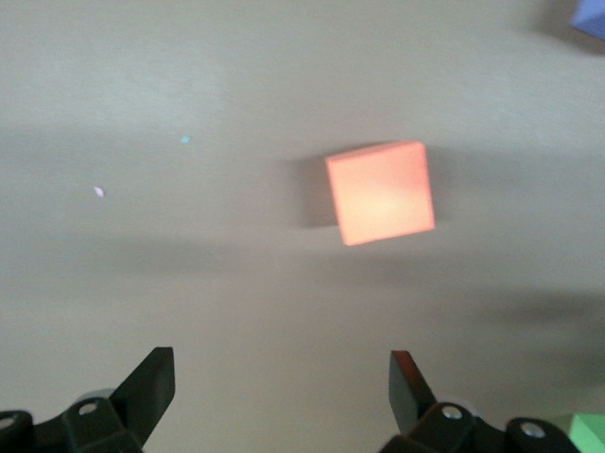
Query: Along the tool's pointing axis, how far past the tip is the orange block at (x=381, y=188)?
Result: 3.6 inches.
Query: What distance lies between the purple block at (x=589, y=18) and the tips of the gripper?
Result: 12.3 inches.
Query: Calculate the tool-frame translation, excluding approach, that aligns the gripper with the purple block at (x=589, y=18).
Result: 8.3 inches right / 8.0 inches up.
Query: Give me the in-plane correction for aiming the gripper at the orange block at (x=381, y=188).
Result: 2.4 inches right / 3.3 inches up.
